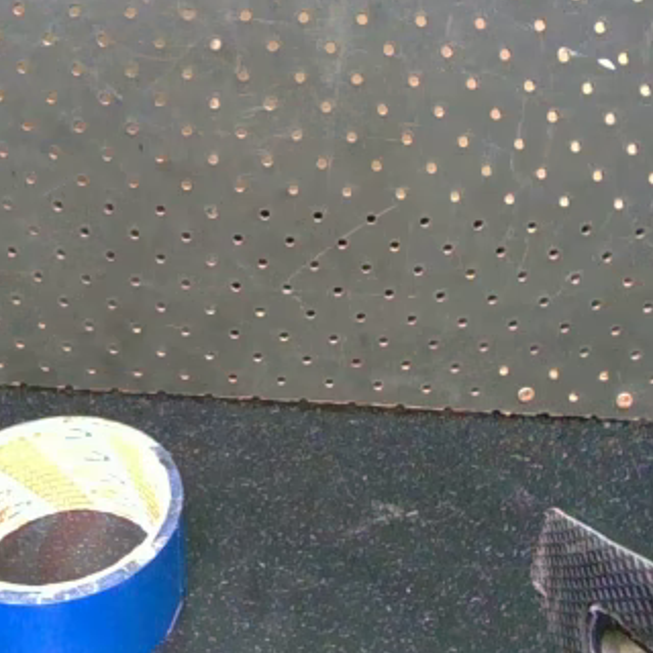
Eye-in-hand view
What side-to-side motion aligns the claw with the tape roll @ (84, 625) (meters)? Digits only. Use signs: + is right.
-0.048
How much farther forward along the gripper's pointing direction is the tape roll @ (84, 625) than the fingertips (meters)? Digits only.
0.065
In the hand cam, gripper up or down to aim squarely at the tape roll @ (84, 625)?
down
